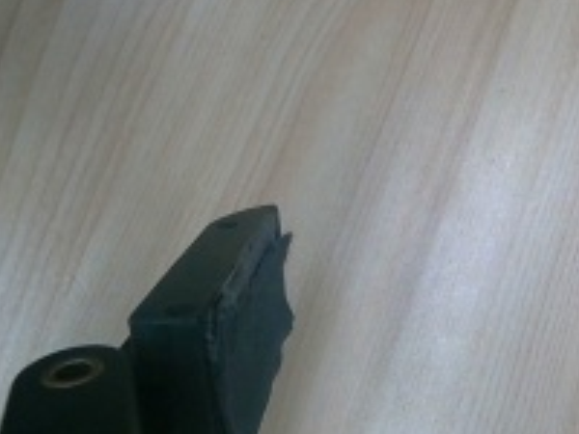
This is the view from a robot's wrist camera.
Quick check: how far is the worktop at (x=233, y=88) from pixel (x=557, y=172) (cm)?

Close to 10.6 centimetres.

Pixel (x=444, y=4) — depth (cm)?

About 20.4 centimetres from the camera.

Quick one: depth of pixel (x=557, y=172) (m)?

Somewhere near 0.197 metres.

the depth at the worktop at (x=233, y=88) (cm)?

It's roughly 19.5 centimetres from the lens.

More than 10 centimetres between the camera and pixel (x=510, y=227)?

Yes

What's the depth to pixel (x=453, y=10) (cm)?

That's 20.4 centimetres.

